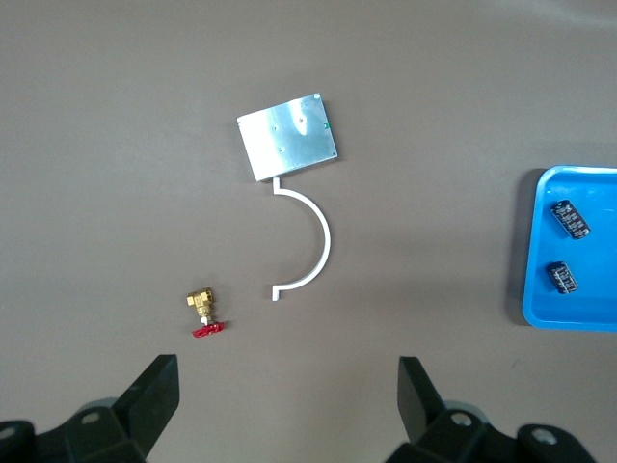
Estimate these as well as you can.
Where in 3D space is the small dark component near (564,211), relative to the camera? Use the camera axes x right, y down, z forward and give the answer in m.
(0.404, -0.038, 0.592)
